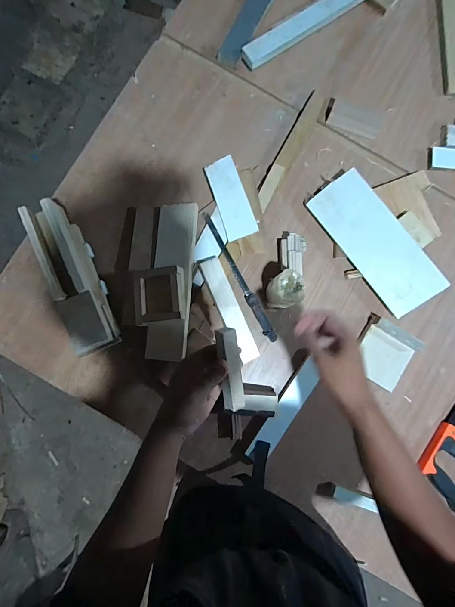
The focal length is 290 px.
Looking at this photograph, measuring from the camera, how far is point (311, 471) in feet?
1.92

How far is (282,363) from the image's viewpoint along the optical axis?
0.62 m

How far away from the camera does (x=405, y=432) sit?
60.3 centimetres

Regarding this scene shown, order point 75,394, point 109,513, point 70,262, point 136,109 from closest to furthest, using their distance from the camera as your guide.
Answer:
point 109,513 < point 70,262 < point 75,394 < point 136,109

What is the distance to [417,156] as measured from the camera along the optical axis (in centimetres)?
67.2

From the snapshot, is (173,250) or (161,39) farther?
(161,39)

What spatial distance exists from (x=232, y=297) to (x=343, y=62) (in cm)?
60.6

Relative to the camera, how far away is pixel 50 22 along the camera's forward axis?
1465mm

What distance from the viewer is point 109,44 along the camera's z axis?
147.4cm

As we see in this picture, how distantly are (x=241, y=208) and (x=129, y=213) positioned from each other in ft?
0.80

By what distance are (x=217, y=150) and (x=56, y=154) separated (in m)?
1.12

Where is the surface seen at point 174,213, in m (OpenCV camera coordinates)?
(-0.109, -0.186, 0.609)

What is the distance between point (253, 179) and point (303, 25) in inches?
14.81

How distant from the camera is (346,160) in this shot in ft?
2.20

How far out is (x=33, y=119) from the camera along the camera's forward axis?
142.5cm

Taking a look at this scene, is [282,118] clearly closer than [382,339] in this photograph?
No

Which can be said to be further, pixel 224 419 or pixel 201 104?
pixel 201 104

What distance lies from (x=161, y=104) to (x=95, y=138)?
16.7 cm

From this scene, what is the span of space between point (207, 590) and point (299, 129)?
2.567ft

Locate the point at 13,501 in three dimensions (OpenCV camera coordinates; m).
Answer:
(-0.960, 0.888, 1.297)

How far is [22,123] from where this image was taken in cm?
141.0

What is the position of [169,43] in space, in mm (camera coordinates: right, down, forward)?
(-135, -600, 690)

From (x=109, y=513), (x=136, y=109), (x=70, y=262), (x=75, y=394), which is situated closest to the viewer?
(x=109, y=513)
